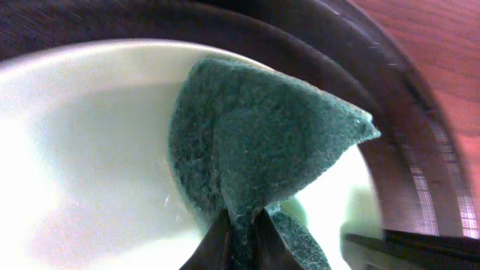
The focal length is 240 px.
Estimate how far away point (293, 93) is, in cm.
10.5
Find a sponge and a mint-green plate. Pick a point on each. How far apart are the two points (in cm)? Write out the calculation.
Sponge: at (258, 150), depth ≈ 10.1 cm
Mint-green plate: at (91, 150), depth ≈ 8.9 cm
Offset in the image plane ≈ 6.2 cm
Depth offset = 10.1 - 8.9 = 1.2 cm
Total distance = sqrt(offset in the image plane^2 + depth offset^2) = sqrt(6.2^2 + 1.2^2) = 6.3 cm
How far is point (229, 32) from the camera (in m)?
0.105
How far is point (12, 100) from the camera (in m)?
0.079
